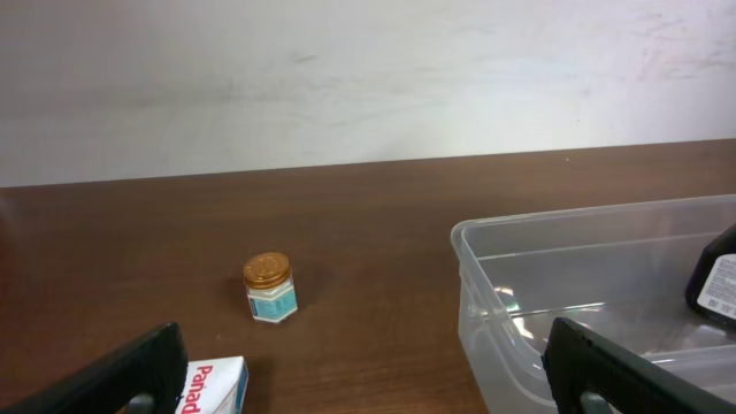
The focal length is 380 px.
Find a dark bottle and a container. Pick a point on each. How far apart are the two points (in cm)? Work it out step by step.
Dark bottle: pixel (711, 286), depth ~ 29.6 cm
Container: pixel (267, 269), depth ~ 31.1 cm
Difference across the image ~ 35.9 cm
Depth difference = 31.1 - 29.6 = 1.5 cm
Straight-line distance = sqrt(difference across the image**2 + depth difference**2) = sqrt(35.9**2 + 1.5**2) = 35.9 cm
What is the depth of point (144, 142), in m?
0.582
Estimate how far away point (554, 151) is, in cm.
64.6
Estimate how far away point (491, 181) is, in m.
0.556
